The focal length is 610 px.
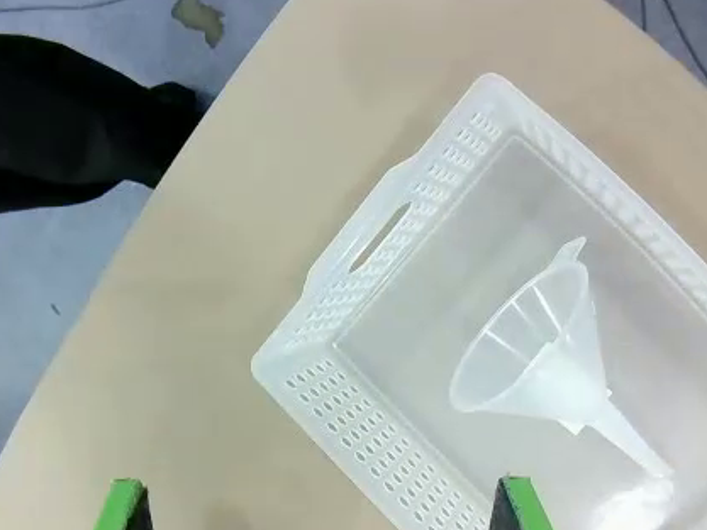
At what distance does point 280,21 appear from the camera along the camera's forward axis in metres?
0.418

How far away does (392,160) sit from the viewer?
391mm

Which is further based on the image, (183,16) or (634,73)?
(183,16)

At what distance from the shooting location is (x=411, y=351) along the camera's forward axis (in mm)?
394

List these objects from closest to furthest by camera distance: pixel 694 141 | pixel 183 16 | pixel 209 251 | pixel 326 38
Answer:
pixel 694 141 < pixel 326 38 < pixel 209 251 < pixel 183 16

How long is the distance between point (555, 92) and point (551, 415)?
0.643 ft

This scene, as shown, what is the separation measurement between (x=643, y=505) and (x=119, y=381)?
42.4 cm

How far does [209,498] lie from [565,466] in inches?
11.24

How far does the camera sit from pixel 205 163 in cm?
45.1

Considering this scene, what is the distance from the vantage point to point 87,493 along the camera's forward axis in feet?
1.749

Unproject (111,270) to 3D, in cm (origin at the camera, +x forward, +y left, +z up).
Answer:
(49.8, 20.7, -0.2)

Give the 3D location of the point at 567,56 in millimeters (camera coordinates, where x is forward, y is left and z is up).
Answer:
(341, -129, 126)

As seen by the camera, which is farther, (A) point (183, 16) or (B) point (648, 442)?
(A) point (183, 16)

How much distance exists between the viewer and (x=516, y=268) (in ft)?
1.193

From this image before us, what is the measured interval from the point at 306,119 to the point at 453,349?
183 millimetres

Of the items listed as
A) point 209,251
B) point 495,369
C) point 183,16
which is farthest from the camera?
point 183,16

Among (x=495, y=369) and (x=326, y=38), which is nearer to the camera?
(x=495, y=369)

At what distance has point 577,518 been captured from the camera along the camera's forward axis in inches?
13.96

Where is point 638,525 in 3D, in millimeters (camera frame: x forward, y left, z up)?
(338, -185, -162)

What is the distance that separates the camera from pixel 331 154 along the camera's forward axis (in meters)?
0.408

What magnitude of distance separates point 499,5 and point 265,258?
0.770 feet

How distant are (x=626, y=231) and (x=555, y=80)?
3.86 inches

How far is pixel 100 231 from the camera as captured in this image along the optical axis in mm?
1622
